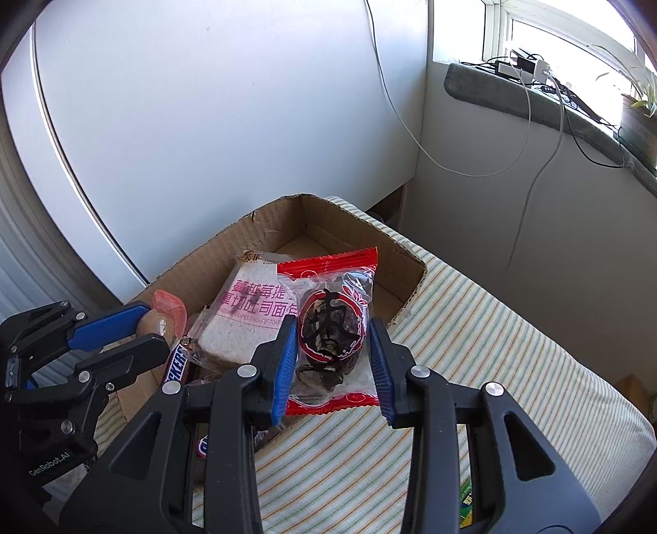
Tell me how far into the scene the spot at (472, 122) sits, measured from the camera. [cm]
Approx. 40.7 centimeters
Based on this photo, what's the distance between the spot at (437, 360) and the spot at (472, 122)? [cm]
Approx. 47.2 centimeters
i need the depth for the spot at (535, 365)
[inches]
Approx. 6.8 inches
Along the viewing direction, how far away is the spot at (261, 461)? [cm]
Approx. 14.7 centimeters
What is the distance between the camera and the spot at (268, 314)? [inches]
Approx. 7.2 inches
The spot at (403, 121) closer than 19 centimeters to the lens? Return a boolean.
False
